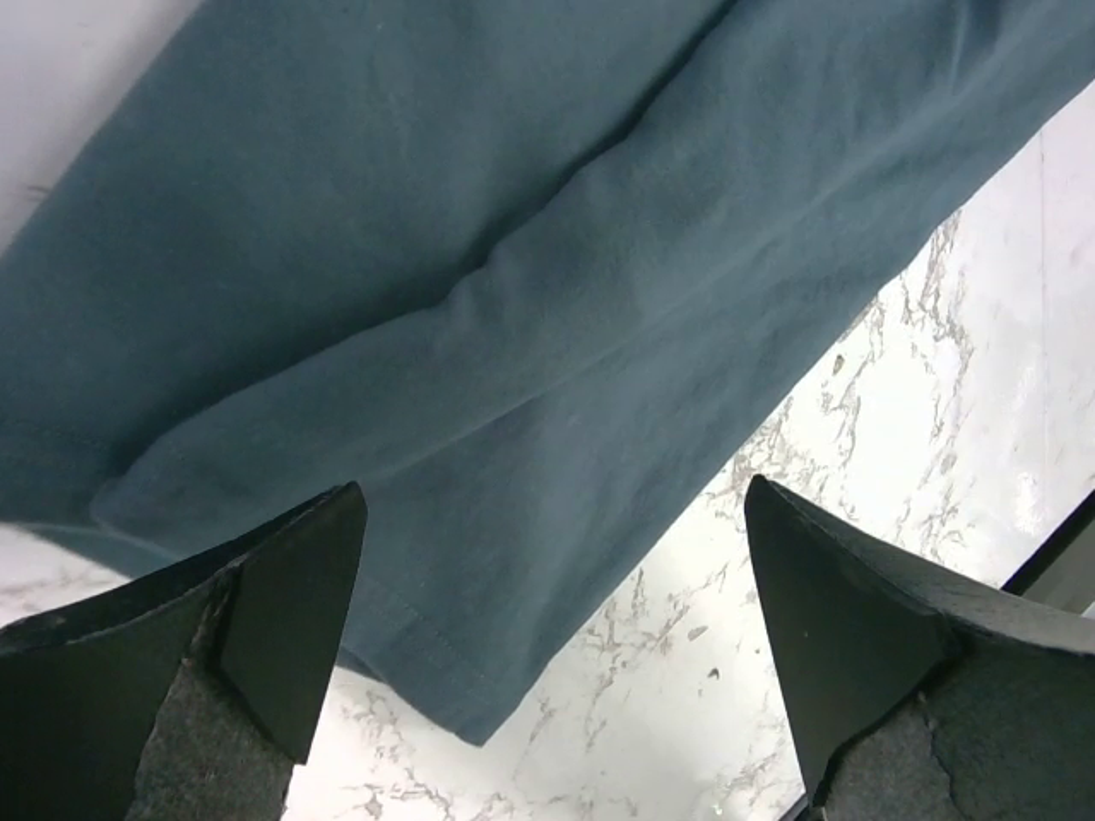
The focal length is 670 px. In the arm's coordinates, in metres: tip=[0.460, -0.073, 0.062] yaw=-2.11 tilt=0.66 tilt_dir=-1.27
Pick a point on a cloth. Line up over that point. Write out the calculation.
Cloth: at (491, 260)
Going straight down, the gripper lands at: (476, 423)
Error right in the picture ≈ 0.007 m
Error up in the picture ≈ 0.044 m
Picture right, in the arm's axes = (cos(yaw), sin(yaw)) = (cos(-2.11), sin(-2.11)) = (-0.513, -0.858)
Picture up, in the arm's axes = (-sin(yaw), cos(yaw)) = (0.858, -0.513)
Move = error right × picture right + error up × picture up = 0.007 × (-0.513, -0.858) + 0.044 × (0.858, -0.513) = (0.034, -0.029) m
Target = tip + move = (0.460, -0.073) + (0.034, -0.029) = (0.494, -0.102) m
Length of the move = √(0.034² + (-0.029)²) = 0.045 m
Lined up before the move (within 0.02 m)? 0.045 ≥ 0.02, so no
